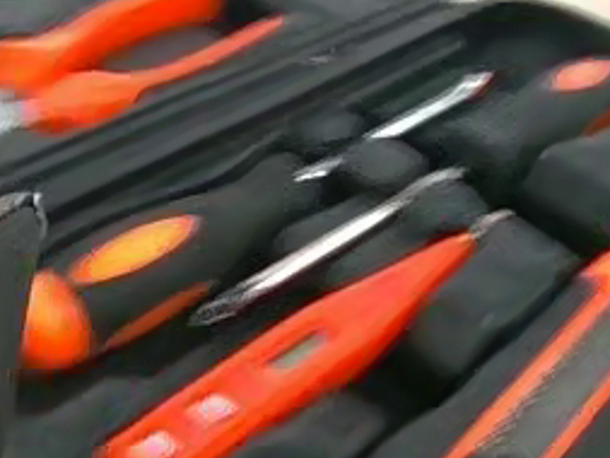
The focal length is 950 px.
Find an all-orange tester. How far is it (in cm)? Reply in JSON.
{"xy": [285, 357], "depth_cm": 19.5}
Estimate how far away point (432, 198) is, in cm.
24.5
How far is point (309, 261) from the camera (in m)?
0.228
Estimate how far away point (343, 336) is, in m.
0.202
